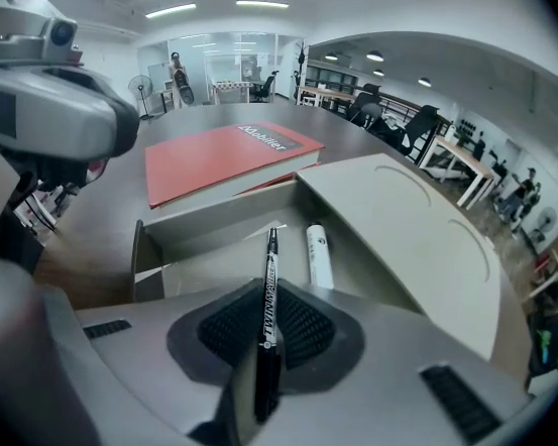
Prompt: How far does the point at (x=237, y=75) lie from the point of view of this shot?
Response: 331.7 cm

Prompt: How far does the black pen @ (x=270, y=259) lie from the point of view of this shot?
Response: 12.7 cm

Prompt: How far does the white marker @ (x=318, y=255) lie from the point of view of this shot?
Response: 11.6 cm

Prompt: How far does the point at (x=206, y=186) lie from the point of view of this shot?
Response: 13.3 cm

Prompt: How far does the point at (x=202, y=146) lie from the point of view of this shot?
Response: 18.6 cm

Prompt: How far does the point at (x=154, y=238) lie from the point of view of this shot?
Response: 11.1 cm

